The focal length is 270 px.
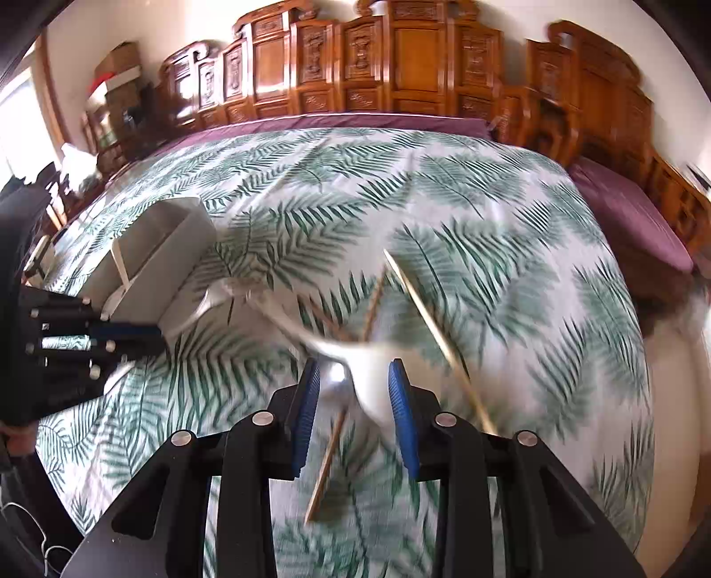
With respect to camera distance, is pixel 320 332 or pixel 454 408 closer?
pixel 454 408

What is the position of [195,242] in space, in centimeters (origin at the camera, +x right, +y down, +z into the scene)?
(-17.7, -6.4, 26.6)

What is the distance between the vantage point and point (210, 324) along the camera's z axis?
0.728 ft

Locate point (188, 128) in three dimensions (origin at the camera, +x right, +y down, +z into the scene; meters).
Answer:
(-1.045, -1.085, 1.244)

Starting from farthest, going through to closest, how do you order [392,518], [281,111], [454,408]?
1. [281,111]
2. [454,408]
3. [392,518]

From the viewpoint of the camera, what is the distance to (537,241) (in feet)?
0.838

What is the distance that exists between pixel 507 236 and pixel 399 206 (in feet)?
0.423

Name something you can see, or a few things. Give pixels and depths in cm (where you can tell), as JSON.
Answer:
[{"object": "tray", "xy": [169, 240], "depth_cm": 22.7}, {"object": "white spoon", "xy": [378, 383]}]

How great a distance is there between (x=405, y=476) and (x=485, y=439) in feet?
0.308

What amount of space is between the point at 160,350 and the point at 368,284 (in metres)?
0.178

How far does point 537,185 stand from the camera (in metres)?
0.335

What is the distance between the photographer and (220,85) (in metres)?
1.026

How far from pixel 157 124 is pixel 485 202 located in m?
2.101

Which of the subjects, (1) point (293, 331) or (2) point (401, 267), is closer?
(1) point (293, 331)

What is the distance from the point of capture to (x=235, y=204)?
34.5cm

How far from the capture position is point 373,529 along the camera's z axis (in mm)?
121

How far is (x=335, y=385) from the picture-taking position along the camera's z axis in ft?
0.599

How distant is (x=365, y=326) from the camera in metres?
0.210
